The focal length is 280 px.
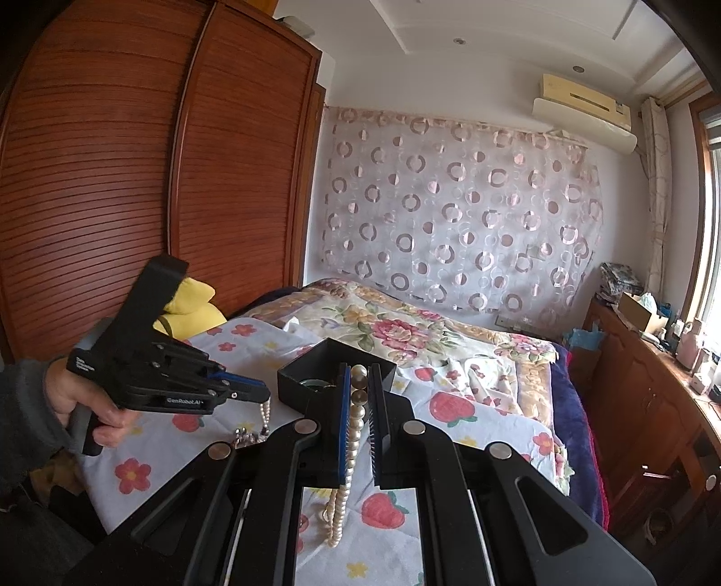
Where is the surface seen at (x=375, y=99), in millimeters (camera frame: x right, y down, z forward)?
(135, -1737, 1896)

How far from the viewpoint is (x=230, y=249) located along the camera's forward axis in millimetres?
1095

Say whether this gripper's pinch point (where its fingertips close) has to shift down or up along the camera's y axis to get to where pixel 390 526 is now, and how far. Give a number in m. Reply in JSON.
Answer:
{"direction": "down", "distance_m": 0.194}

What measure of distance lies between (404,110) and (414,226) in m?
1.00

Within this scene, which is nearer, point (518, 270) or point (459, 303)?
point (518, 270)

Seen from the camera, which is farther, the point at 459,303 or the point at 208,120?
the point at 459,303

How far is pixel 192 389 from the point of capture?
17.0 cm

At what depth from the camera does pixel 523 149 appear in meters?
1.55

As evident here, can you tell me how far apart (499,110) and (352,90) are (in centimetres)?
127.6

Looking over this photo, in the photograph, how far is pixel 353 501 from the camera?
0.809 feet

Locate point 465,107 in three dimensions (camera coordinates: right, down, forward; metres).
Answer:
(0.823, -1.521, 1.636)

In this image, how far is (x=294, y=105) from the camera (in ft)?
3.63

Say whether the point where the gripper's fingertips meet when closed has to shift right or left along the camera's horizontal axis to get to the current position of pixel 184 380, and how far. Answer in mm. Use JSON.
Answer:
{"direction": "left", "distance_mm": 133}

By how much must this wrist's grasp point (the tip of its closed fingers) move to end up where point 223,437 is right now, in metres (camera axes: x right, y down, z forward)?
(-0.176, 0.135, 0.169)

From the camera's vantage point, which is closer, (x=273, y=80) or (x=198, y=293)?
(x=198, y=293)

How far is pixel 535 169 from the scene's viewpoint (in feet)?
5.10

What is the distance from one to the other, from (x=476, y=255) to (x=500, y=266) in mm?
203

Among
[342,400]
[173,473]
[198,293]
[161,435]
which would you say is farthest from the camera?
[198,293]

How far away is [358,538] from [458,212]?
6.833 ft

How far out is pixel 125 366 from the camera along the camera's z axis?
0.455ft

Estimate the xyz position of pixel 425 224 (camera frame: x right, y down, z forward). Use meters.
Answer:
(0.509, -0.617, 2.047)

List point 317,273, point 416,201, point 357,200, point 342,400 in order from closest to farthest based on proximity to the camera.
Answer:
1. point 342,400
2. point 416,201
3. point 357,200
4. point 317,273

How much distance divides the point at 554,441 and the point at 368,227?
6.904 feet

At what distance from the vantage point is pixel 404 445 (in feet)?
0.25

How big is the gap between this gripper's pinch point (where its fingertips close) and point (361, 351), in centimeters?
31.1

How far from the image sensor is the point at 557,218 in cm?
157.7

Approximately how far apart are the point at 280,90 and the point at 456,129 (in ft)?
4.50
